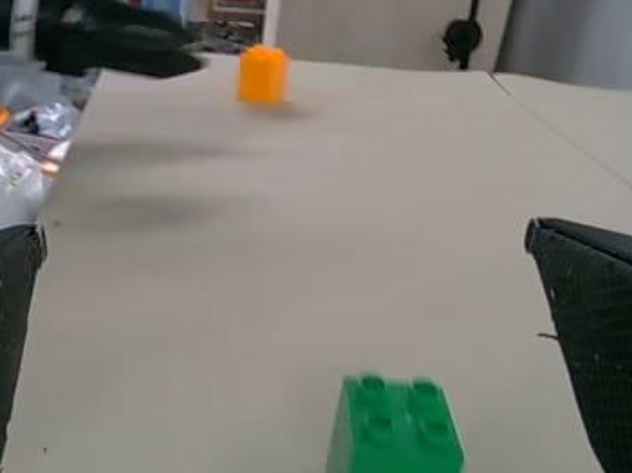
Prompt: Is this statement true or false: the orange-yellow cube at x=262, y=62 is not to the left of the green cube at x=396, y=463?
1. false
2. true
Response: 1.

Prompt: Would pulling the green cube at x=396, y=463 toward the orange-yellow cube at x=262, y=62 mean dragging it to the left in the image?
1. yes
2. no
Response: 1.

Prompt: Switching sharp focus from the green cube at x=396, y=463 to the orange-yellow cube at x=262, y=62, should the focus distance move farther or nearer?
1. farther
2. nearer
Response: 1.

